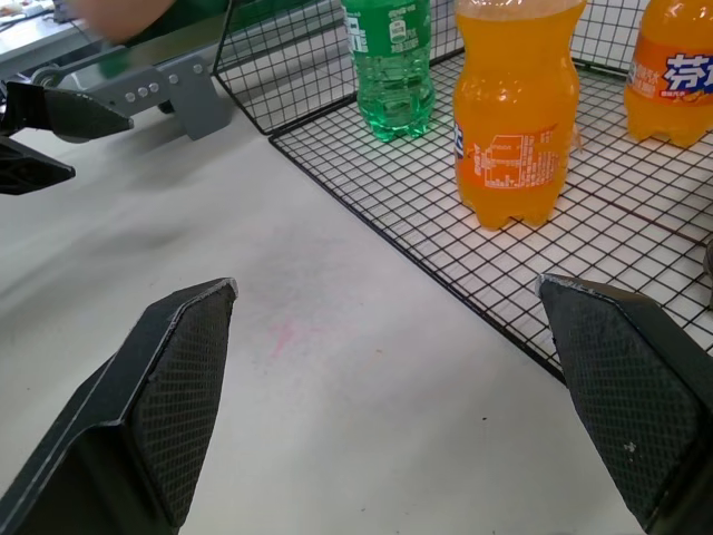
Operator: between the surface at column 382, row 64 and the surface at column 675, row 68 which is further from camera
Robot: Of the pair the surface at column 382, row 64 and the surface at column 675, row 68, the one farther out is the surface at column 382, row 64.
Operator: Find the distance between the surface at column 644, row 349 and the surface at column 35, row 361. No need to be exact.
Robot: The Euclidean distance from the surface at column 644, row 349 to the surface at column 35, row 361 measures 12 inches.
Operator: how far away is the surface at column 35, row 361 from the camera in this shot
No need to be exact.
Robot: Relative to the camera, the surface at column 35, row 361 sits at a depth of 10 inches.
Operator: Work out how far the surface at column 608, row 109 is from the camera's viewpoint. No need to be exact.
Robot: The estimated depth of the surface at column 608, row 109 from the camera is 13 inches.
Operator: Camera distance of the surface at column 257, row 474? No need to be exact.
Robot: The camera sees the surface at column 257, row 474 at a depth of 7 inches.
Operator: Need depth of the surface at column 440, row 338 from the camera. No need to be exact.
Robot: In this image, the depth of the surface at column 440, row 338 is roughly 8 inches.
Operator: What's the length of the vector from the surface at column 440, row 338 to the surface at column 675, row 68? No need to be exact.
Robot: The surface at column 440, row 338 and the surface at column 675, row 68 are 8 inches apart.
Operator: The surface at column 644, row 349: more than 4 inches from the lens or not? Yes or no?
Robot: no
